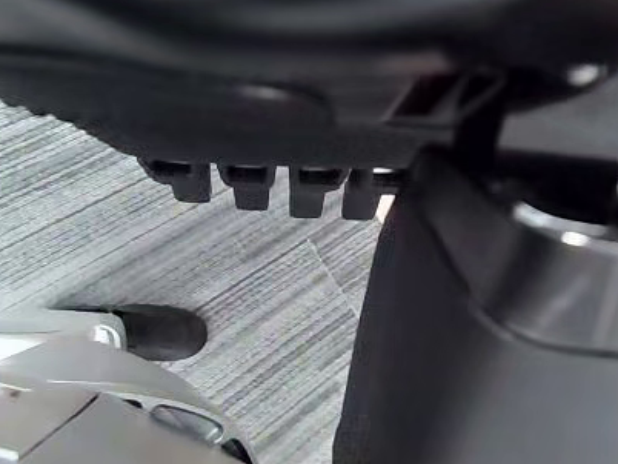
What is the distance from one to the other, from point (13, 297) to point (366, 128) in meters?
0.587

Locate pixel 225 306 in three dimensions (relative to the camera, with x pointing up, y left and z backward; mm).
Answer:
(-96, 108, -576)

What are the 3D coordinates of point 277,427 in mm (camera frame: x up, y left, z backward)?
(-246, 40, -557)

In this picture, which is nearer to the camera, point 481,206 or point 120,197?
point 481,206

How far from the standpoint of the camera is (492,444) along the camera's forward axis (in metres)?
0.043

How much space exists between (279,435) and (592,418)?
0.571m

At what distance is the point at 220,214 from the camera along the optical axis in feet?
1.978

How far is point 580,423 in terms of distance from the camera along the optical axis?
4.1cm

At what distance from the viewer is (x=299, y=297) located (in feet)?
1.996

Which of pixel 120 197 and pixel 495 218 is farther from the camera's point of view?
pixel 120 197

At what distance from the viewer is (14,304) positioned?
0.516m

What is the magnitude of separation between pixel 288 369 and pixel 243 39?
57.2 cm

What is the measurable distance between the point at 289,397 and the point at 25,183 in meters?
0.417

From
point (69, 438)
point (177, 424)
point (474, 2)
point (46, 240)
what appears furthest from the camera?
point (46, 240)

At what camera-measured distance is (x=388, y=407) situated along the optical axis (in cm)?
5.3

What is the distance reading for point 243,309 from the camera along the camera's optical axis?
1.908 feet

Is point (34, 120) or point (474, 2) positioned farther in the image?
point (34, 120)

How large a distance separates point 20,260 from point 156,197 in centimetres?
17.3

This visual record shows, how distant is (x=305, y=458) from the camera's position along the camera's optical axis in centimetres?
55.7

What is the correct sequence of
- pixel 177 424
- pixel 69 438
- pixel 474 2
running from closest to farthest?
pixel 474 2 < pixel 69 438 < pixel 177 424

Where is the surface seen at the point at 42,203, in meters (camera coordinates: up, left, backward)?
(0.034, 0.322, -0.545)

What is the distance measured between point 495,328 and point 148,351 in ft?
1.752

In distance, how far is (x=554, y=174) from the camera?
0.159 ft
